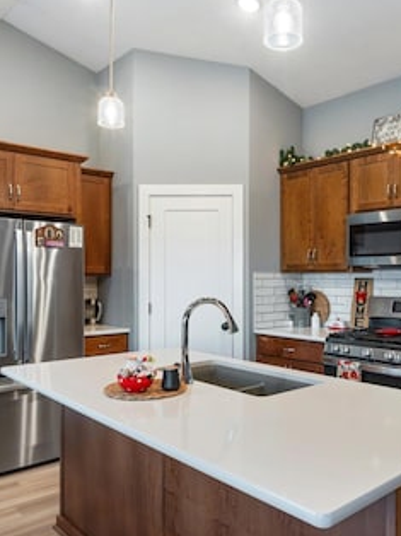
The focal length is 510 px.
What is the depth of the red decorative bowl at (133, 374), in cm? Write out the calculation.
Edge pixels: (135, 355), (135, 394)
Actual span ≈ 14.1 cm
Span in the image = 394 - 355 = 39 px
Depth = focal length * actual span / span in the image = 510 * 14.1 / 39 = 184.4 cm
